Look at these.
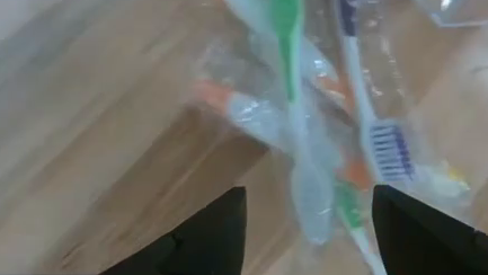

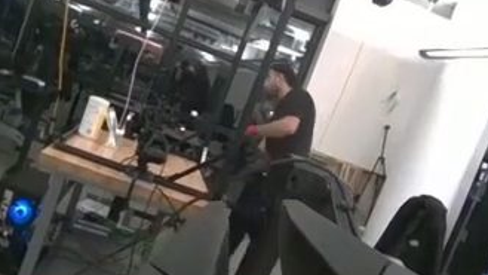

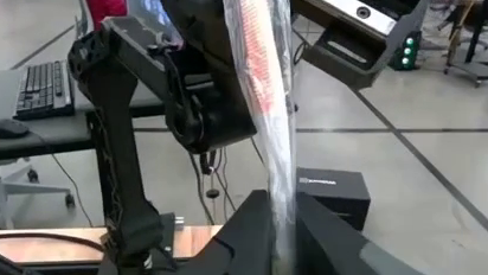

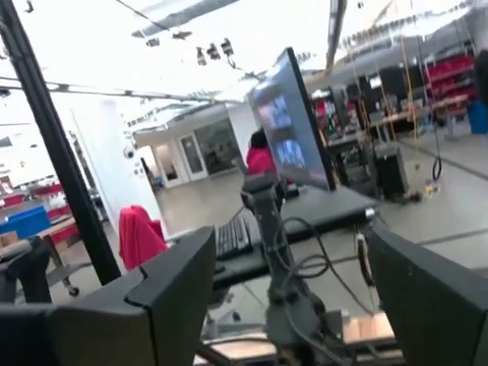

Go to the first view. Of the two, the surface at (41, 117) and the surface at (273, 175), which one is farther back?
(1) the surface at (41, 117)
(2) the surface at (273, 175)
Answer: 2
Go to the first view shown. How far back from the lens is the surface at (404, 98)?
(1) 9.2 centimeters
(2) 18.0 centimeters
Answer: 2
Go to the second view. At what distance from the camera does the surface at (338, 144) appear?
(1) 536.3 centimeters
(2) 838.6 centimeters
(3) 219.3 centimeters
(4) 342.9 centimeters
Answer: 1
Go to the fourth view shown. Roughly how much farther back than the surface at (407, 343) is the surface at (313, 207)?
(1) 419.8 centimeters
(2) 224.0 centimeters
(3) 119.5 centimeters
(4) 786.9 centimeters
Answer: 3
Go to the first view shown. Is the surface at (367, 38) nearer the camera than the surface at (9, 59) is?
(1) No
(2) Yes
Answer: 1
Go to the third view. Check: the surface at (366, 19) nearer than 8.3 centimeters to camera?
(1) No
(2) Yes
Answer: 1
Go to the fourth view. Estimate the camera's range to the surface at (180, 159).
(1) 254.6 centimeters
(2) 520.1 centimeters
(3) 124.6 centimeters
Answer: 2
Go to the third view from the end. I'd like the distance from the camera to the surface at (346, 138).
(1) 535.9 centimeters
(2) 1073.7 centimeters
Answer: 1
